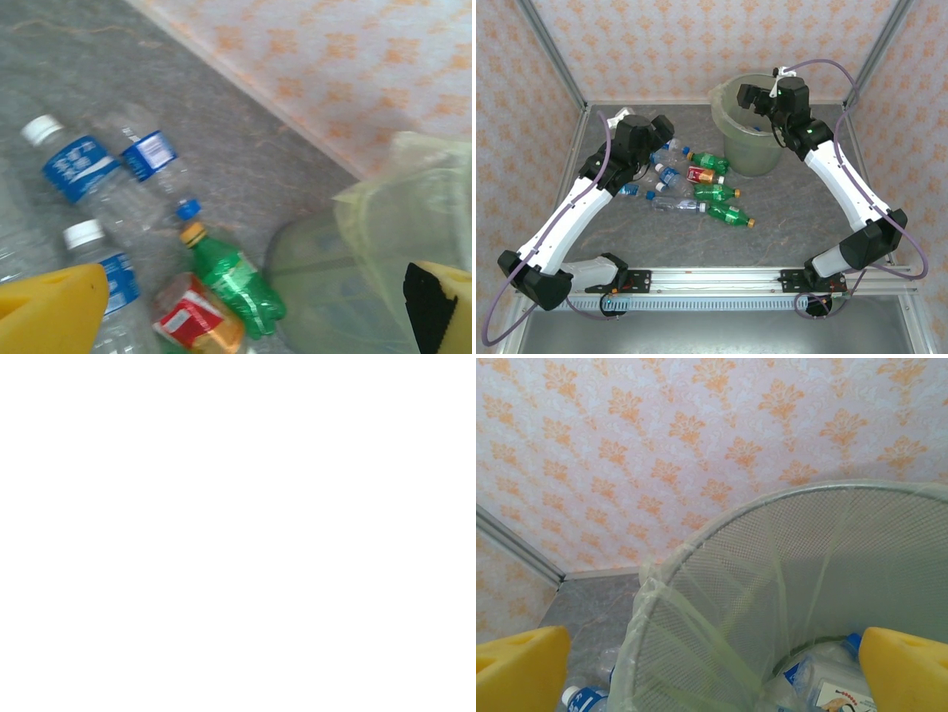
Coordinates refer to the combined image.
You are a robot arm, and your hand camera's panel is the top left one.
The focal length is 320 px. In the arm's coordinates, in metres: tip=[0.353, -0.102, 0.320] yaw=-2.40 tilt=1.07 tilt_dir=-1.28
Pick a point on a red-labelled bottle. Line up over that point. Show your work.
Red-labelled bottle: at (193, 322)
Going straight down, the gripper lands at: (68, 306)
Gap right in the image ≈ 0.109 m
Gap up in the image ≈ -0.014 m
Image right, in the arm's axes = (cos(yaw), sin(yaw)) = (cos(-2.40), sin(-2.40)) = (-0.737, -0.675)
Image up, in the arm's axes = (-sin(yaw), cos(yaw)) = (0.675, -0.737)
Move = gap right × image right + gap up × image up = 0.109 × (-0.737, -0.675) + (-0.014) × (0.675, -0.737) = (-0.090, -0.063) m
New position = tip + move = (0.353, -0.102) + (-0.090, -0.063) = (0.263, -0.165) m
Distance to move = √((-0.090)² + (-0.063)²) = 0.110 m
Already lined up (within 0.02 m)? 0.110 ≥ 0.02, so no
